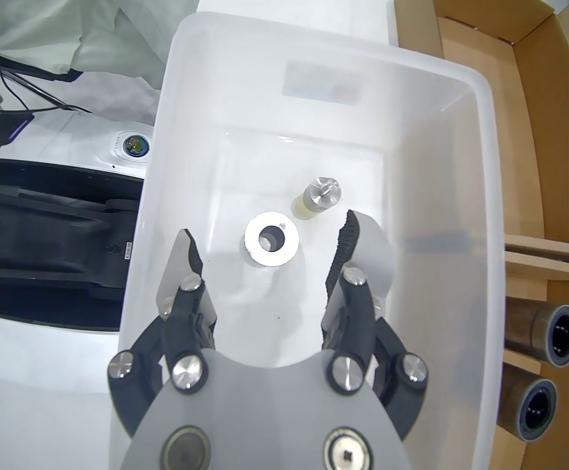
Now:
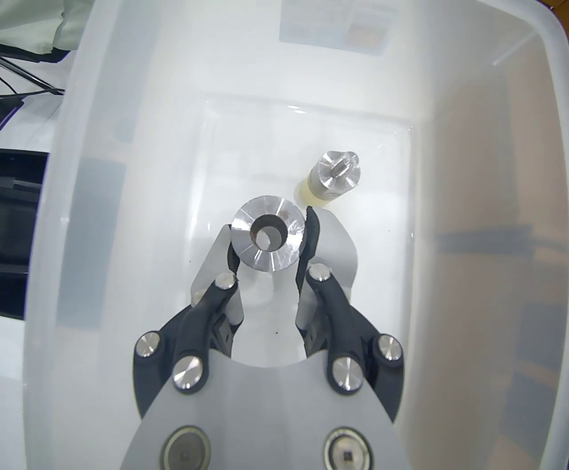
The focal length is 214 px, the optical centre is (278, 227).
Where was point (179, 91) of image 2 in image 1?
[201, 125]
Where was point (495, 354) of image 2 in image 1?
[444, 327]
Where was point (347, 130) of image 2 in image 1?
[333, 156]
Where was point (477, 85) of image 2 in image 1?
[430, 126]
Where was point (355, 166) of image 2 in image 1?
[336, 189]
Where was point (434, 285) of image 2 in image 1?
[402, 279]
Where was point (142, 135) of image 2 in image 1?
[180, 163]
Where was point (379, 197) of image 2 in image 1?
[359, 209]
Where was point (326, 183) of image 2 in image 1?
[316, 200]
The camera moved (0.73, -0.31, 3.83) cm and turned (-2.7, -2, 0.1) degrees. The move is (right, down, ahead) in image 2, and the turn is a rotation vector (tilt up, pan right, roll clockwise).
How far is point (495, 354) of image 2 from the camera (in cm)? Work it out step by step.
In image 1: (444, 327)
Lens distortion: too large to triangulate
Estimated depth ≈ 9.4 cm
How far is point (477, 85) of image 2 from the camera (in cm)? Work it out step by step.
In image 1: (430, 126)
Lens distortion: too large to triangulate
Estimated depth ≈ 11.4 cm
